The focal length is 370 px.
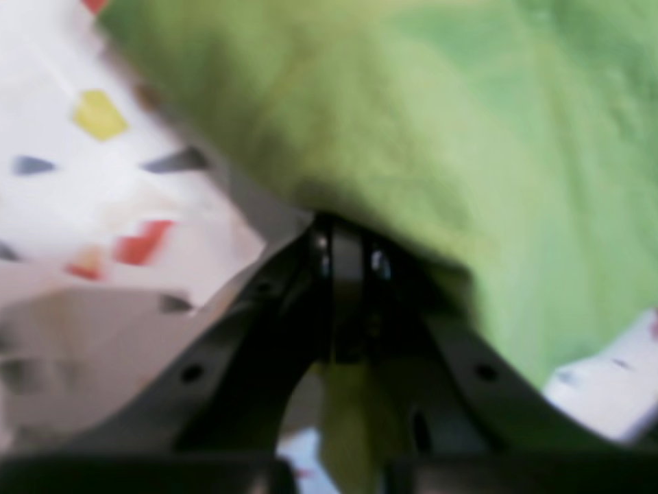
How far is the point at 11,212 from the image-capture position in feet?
0.30

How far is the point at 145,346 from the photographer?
105 millimetres

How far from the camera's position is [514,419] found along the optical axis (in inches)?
2.13

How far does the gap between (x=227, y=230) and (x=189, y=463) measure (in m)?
0.08

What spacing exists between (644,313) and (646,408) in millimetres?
49

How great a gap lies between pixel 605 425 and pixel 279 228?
0.19 m

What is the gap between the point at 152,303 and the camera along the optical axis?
10.4 centimetres

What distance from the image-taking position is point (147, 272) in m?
0.10

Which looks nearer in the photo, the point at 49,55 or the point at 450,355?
the point at 450,355

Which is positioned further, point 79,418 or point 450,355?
point 79,418

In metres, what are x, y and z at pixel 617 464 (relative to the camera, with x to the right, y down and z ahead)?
(0.030, 0.023, 0.037)

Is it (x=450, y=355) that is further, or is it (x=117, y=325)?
(x=117, y=325)

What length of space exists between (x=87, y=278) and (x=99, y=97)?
0.05m

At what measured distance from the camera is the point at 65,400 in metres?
0.10

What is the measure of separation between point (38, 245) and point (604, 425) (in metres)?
0.24

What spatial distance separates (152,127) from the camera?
0.341 ft

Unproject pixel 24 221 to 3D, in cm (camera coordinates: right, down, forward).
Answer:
(-7.3, -0.6, 9.2)

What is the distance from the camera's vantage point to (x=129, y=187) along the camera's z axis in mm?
101

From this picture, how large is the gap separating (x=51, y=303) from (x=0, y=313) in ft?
0.04

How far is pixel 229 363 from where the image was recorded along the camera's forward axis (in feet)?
0.22

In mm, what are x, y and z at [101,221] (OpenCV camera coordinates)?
(-59, -6, 98)
